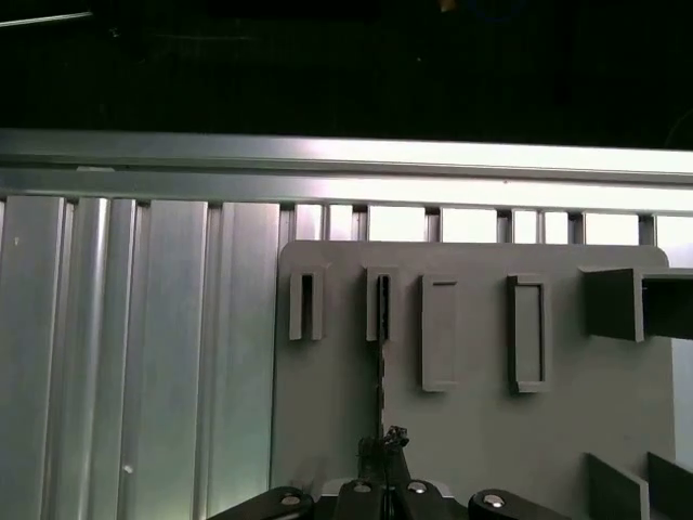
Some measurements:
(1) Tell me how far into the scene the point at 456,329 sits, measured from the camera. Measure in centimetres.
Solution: About 22.3cm.
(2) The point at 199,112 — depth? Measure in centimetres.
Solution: It's roughly 100.4cm from the lens.
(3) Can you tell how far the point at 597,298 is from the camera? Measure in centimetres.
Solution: About 21.5cm.
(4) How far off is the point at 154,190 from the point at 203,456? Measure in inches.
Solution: Somewhere around 5.7in.
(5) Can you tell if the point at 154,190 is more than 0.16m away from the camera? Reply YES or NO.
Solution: YES.
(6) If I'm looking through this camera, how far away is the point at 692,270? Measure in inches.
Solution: Maybe 7.6in.
